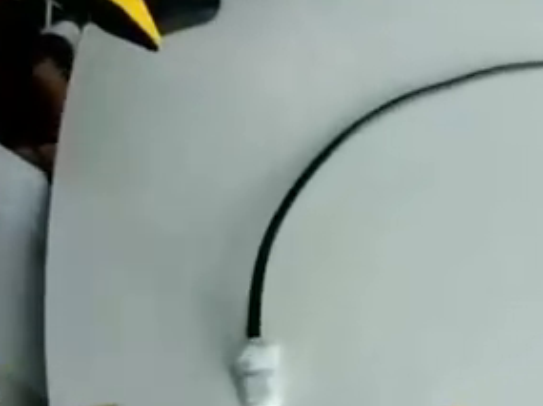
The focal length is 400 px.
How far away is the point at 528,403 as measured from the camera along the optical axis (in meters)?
0.148

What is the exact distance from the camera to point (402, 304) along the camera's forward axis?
0.626 ft

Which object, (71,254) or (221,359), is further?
(71,254)

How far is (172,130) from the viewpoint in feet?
0.950

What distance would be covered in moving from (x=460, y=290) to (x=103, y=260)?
0.202 m

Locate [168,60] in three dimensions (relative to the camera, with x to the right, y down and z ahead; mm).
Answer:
(-96, -135, 354)

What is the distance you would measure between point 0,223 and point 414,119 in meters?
0.303

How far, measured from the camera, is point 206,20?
0.386 m

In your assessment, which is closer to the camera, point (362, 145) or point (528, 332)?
point (528, 332)

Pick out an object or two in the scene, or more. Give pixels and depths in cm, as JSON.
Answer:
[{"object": "gland", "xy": [260, 372], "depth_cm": 16.8}]

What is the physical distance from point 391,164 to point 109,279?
0.606 ft

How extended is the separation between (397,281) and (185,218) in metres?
0.127

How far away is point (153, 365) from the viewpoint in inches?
7.25

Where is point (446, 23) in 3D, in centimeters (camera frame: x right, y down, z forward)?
(17.8, -18.3, 35.4)

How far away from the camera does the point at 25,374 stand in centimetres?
19.8

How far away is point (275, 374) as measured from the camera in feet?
0.565

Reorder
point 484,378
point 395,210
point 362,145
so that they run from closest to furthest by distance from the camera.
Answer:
point 484,378
point 395,210
point 362,145

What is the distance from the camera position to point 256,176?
0.252m
